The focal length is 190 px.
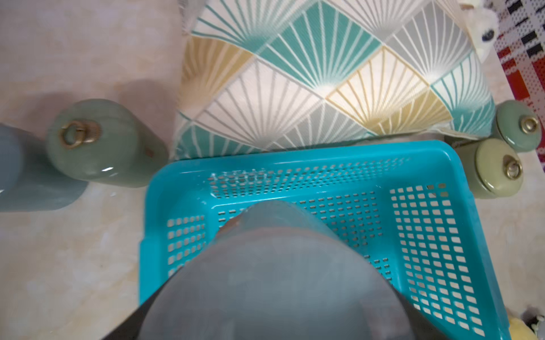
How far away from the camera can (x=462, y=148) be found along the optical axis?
0.293 meters

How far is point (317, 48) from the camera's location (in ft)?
0.558

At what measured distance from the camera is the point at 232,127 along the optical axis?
0.562ft

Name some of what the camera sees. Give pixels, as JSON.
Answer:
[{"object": "blurred grey canister", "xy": [265, 279]}]

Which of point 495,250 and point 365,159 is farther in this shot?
point 495,250

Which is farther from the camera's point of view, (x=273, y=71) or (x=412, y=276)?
(x=412, y=276)

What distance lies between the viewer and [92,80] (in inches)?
10.98

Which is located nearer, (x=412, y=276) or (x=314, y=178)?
(x=314, y=178)

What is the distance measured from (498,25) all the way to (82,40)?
65.4 cm

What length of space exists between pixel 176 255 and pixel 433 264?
0.324 meters

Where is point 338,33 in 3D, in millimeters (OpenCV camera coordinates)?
(58, -113, 172)

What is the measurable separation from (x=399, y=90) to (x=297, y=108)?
11.4 centimetres

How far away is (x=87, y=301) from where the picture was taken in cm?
23.0

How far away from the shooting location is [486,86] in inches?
9.13

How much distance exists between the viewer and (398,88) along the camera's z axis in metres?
0.200

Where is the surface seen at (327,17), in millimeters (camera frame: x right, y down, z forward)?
(46, -124, 168)

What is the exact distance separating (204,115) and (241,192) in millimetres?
119

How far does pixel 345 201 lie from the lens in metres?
0.308
